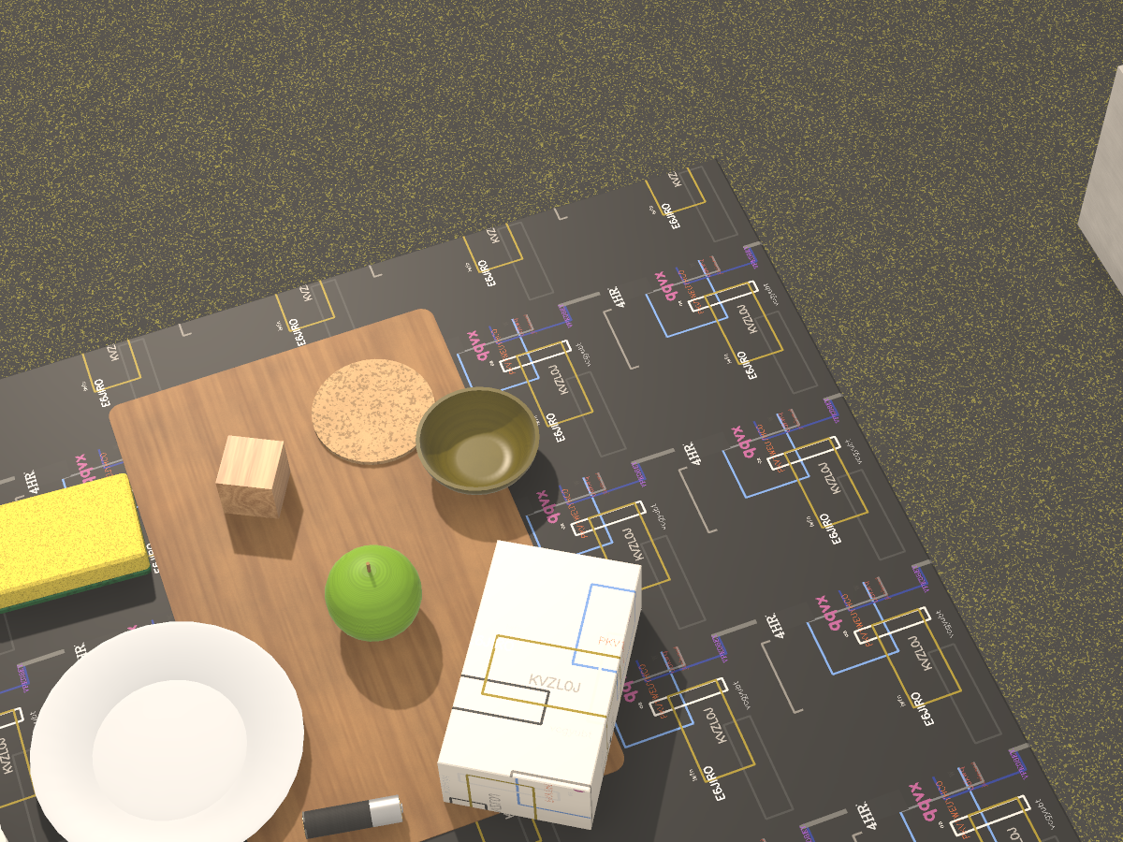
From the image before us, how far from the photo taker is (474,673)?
155.0 cm

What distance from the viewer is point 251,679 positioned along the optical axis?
1608mm

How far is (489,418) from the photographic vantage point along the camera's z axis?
1.72 meters

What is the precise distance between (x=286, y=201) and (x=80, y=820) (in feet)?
3.95

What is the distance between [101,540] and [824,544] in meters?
0.51

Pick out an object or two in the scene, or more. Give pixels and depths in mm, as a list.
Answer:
- coaster (371, 411): 1737 mm
- battery (352, 817): 1543 mm

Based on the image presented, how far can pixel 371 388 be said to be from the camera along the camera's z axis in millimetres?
1748

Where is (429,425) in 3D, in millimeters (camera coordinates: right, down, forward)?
(-97, 3, 1706)

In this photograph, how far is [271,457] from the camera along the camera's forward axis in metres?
1.67

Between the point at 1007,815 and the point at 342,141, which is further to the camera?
the point at 342,141

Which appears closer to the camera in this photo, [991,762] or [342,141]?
[991,762]

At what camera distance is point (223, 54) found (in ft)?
9.07

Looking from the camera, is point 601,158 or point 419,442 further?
point 601,158

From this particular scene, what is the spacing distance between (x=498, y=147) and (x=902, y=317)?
507 mm

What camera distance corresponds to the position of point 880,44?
274.7 cm

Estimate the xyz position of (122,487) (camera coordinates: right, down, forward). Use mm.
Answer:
(-316, 48, 1678)

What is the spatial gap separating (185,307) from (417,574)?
101.9 cm

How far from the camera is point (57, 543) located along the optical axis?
165.4cm
